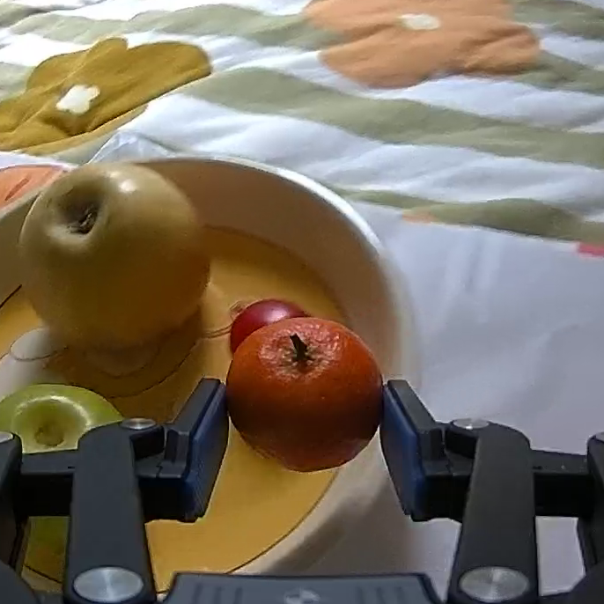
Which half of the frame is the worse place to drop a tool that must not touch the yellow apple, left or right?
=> left
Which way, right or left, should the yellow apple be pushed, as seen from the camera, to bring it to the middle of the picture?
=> right
